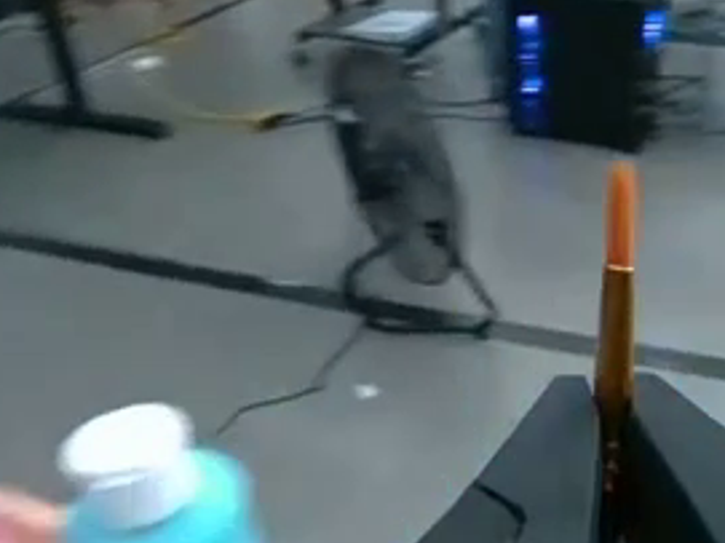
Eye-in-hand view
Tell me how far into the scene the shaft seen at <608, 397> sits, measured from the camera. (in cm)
9.3

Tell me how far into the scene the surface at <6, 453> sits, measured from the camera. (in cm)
179.0

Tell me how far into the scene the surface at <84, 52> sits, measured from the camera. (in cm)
383.4

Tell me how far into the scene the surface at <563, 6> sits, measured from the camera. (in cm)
249.4

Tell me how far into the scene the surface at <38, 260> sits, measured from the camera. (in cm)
241.0

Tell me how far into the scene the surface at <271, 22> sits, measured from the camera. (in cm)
398.7

